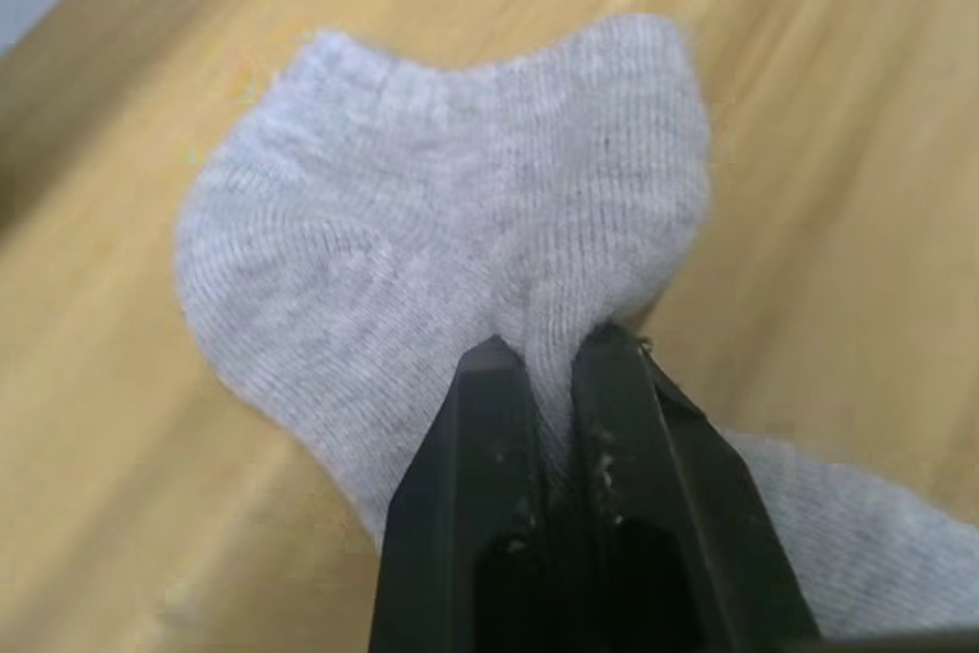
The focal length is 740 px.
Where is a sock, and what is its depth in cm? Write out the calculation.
Location: (402, 211)
Opposite edges: (282, 425), (640, 15)
Size in pixels = √((640 − 282)² + (425 − 15)²) = 544 px
Real size ≈ 8.5 cm
Depth = focal length × real size / size in pixels = 740 × 8.5 / 544 = 11.6 cm
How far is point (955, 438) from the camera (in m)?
0.116
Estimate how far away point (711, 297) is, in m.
0.135
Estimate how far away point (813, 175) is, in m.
0.145
